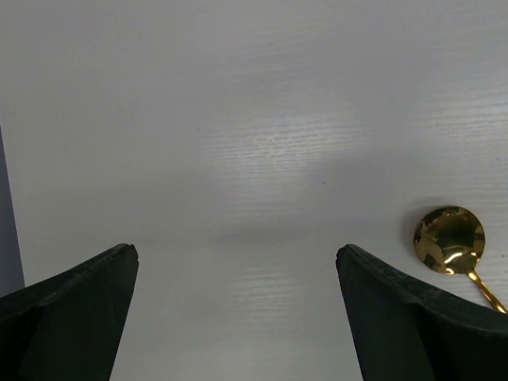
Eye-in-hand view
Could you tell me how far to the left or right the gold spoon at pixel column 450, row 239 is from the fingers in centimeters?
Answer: Right: 11.7 cm.
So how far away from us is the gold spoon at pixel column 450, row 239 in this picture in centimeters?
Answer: 20.4 cm.
